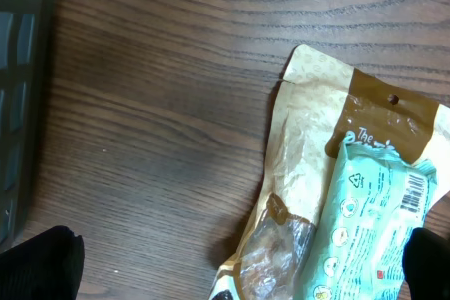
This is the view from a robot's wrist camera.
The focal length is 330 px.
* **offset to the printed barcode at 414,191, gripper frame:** 12.1 cm right, 5.8 cm down, 10.4 cm forward
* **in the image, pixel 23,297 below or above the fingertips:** below
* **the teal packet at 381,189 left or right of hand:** right
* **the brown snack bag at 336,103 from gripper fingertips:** 14.7 cm
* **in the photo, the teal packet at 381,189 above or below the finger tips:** above
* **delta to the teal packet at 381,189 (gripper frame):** 9.5 cm right, 5.2 cm down, 9.8 cm forward
